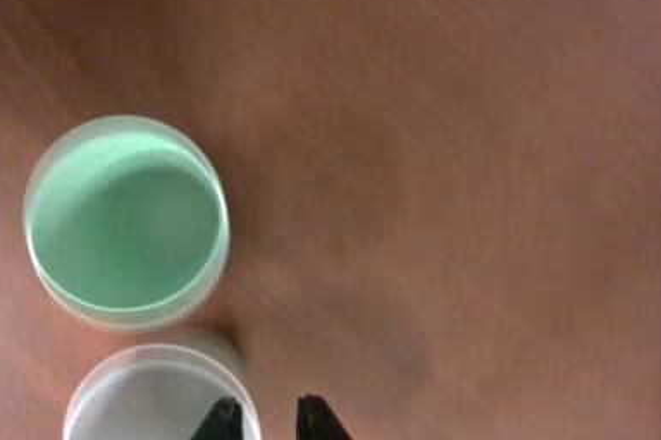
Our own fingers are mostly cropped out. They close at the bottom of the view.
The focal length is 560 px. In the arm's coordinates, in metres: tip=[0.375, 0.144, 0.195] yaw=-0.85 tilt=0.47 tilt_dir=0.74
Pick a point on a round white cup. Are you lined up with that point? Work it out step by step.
Round white cup: pixel (145, 397)
Going straight down, the gripper lands at: (276, 298)
Error right in the image ≈ -0.052 m
Error up in the image ≈ -0.034 m
Image right, in the arm's axes = (cos(yaw), sin(yaw)) = (cos(-0.85), sin(-0.85)) = (0.660, -0.751)
Image up, in the arm's axes = (-sin(yaw), cos(yaw)) = (0.751, 0.660)
Move = error right × image right + error up × image up = -0.052 × (0.660, -0.751) + (-0.034) × (0.751, 0.660) = (-0.060, 0.017) m
Goal = tip + move = (0.375, 0.144) + (-0.060, 0.017) = (0.315, 0.161) m
Distance to move = √((-0.060)² + 0.017²) = 0.062 m
Lined up (within 0.02 m)? 0.062 ≥ 0.02, so no
